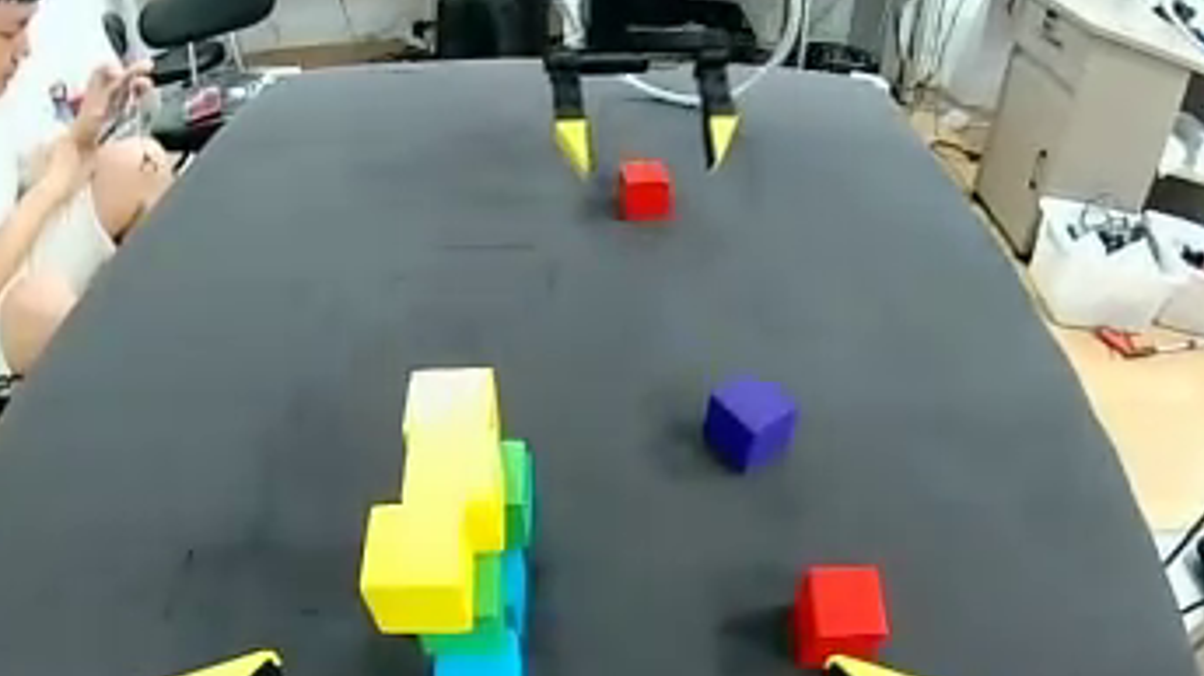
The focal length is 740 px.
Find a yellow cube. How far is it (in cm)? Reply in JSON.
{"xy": [418, 572], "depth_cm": 21.1}
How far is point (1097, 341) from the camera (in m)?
1.56
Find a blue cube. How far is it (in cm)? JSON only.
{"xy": [481, 670], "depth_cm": 24.7}
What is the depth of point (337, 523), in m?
0.33
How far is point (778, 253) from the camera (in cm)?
47.4
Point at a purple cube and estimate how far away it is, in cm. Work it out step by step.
Location: (750, 415)
Opposite edges: (715, 453), (780, 389)
Apparent size = √((780 − 715)² + (453 − 389)²) = 91 px
Physical size ≈ 4.4 cm
Depth = focal length × physical size / apparent size = 740 × 4.4 / 91 = 35.8 cm
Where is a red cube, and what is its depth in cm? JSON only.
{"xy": [845, 600], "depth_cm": 26.3}
